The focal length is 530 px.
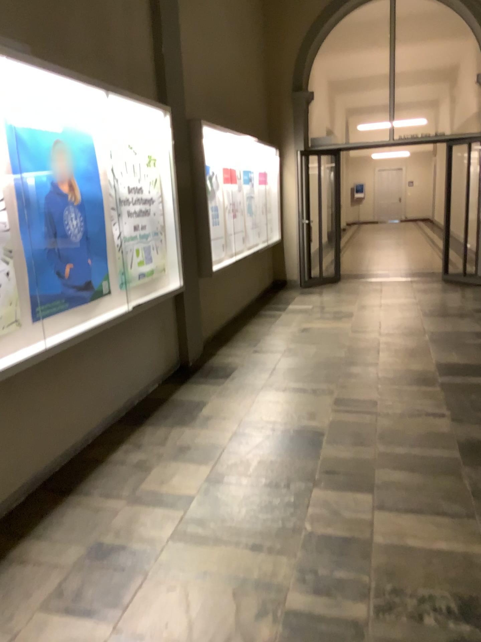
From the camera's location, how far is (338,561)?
7.13 ft

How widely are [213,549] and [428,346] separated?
130 inches

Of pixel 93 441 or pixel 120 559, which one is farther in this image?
pixel 93 441

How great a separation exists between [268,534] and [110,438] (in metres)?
1.43

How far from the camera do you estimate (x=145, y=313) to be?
414 centimetres

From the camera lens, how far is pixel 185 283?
4.67m

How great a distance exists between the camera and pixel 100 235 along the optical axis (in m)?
3.43

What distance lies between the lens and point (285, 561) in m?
2.19

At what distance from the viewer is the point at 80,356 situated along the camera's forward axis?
3268 millimetres

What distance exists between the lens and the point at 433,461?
2912 millimetres

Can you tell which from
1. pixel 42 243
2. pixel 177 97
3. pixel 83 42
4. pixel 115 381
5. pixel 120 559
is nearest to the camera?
pixel 120 559

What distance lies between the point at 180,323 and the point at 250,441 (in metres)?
1.71

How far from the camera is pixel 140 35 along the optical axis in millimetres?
4070

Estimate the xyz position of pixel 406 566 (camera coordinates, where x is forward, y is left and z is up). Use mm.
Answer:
(2123, -665, -1010)

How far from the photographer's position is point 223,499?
2.65 meters

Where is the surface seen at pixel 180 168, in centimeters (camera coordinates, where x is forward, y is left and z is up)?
(461, 51, 127)

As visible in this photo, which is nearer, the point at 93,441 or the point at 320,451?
the point at 320,451

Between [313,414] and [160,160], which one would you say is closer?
[313,414]

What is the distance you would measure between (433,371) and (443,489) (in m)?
1.79

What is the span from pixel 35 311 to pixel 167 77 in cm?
260

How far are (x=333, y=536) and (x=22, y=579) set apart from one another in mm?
1306

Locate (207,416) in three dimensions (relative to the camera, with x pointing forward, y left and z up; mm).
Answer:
(3680, 218, -709)

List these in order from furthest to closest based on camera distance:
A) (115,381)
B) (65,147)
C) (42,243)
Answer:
(115,381)
(65,147)
(42,243)
